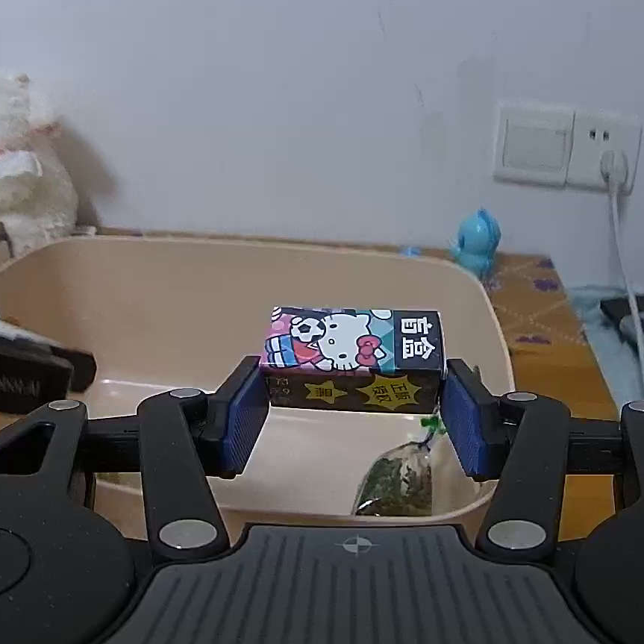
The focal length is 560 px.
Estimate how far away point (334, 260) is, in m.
0.341
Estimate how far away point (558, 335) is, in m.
0.478
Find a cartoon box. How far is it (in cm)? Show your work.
Position in the image: (354, 354)
Edge pixels: (260, 357), (443, 362)
Size in pixels = √((443 - 260)² + (362 - 357)²) = 183 px
Actual size ≈ 4.5 cm
Distance = focal length × actual size / size in pixels = 560 × 4.5 / 183 = 13.8 cm
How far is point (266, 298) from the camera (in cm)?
35.5
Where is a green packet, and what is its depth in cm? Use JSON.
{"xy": [394, 481], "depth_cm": 27.0}
